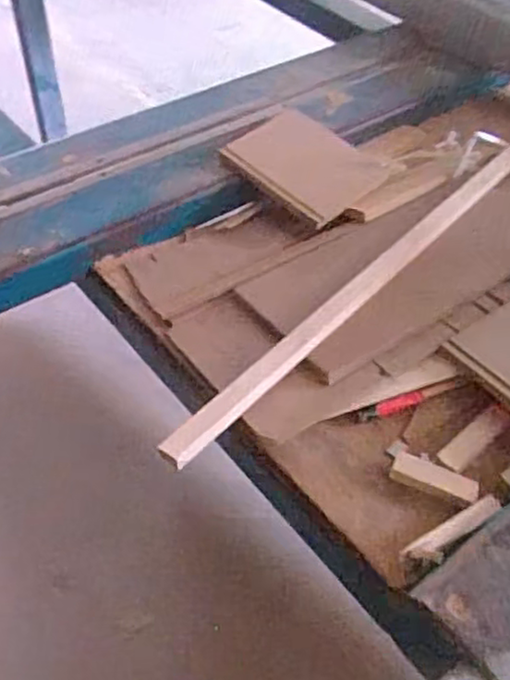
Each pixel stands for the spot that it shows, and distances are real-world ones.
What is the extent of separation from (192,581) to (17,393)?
1.875ft

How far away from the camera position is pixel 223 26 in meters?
2.56

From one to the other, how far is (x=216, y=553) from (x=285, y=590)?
5.58 inches

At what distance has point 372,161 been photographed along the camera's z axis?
66.0 cm

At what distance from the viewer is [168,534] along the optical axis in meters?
1.27

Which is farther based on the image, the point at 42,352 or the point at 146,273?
the point at 42,352

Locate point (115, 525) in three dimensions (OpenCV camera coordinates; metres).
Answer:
(-0.268, 0.356, 1.309)

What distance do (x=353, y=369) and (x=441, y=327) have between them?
83mm

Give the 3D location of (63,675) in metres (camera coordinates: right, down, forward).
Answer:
(-0.322, 0.563, 1.143)

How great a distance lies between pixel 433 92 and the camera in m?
0.76

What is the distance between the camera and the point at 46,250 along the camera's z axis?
550 millimetres

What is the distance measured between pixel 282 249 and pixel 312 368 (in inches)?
5.62

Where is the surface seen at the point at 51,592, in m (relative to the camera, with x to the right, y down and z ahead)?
(-0.369, 0.457, 1.238)

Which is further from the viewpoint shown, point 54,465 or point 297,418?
point 54,465

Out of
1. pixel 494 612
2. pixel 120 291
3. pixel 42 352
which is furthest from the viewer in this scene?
pixel 42 352

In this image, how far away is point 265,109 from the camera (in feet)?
2.26

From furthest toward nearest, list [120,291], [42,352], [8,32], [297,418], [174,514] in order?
[42,352] → [174,514] → [8,32] → [120,291] → [297,418]

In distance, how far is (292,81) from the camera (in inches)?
29.35

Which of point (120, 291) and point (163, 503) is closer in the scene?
point (120, 291)

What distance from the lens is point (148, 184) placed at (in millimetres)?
622

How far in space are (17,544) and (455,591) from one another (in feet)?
3.68

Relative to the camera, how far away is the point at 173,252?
1.991ft

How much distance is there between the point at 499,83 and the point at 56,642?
1098 millimetres
